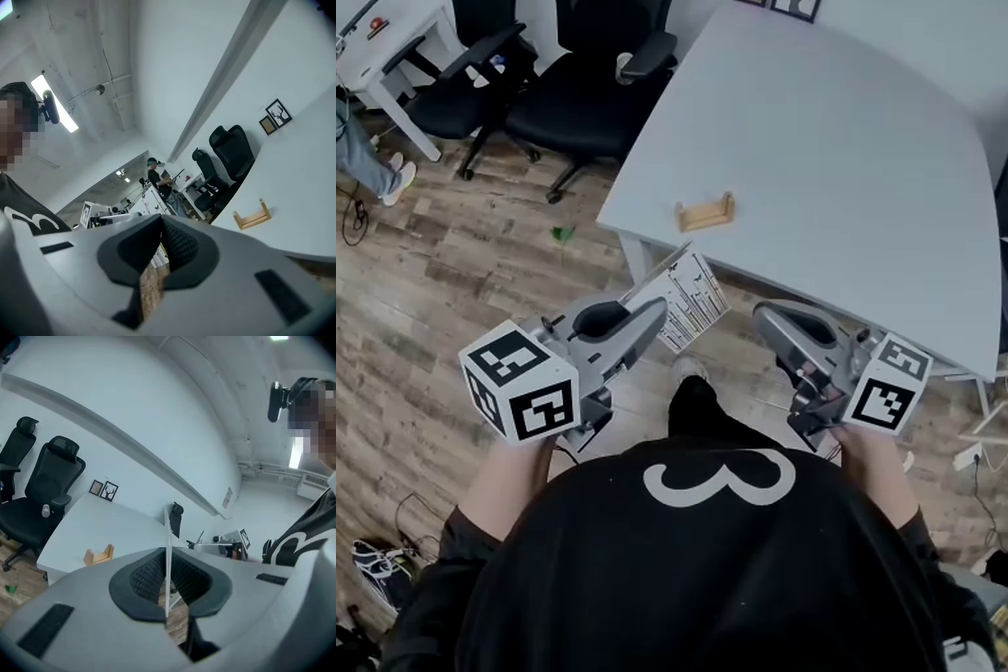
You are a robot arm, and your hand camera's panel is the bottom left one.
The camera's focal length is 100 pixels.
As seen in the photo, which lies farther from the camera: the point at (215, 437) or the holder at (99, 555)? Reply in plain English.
the point at (215, 437)
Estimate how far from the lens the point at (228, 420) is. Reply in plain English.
Approximately 54.1 inches.
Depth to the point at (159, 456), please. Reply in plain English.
40.9 inches, roughly.
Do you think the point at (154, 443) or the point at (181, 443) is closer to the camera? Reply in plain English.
The point at (154, 443), I think.
